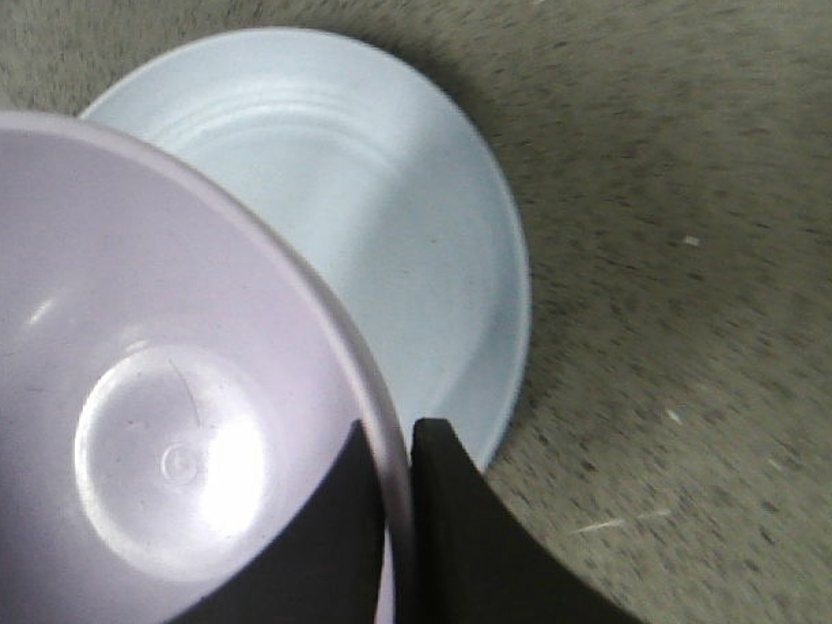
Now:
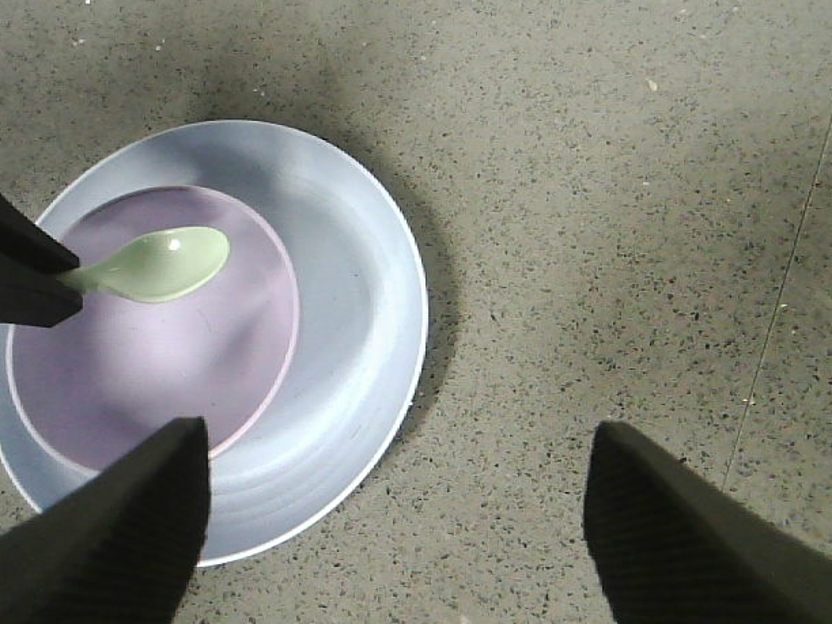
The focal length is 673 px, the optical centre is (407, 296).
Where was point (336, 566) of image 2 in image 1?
hidden
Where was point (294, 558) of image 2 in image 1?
hidden
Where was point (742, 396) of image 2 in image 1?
out of view
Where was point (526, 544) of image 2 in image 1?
hidden
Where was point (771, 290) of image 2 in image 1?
out of view
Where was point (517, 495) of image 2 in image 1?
[632, 559]
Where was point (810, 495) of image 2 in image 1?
out of view
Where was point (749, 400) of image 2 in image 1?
out of view
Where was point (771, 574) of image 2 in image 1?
on the gripper
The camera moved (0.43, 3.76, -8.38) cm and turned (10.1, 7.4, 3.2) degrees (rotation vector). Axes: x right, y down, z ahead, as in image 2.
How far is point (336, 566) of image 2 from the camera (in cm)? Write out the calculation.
In image 1: hidden, so can't triangulate
Depth by eye: about 30.9 cm
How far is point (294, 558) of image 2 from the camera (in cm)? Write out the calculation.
In image 1: hidden, so can't triangulate
Depth by eye: about 31.3 cm
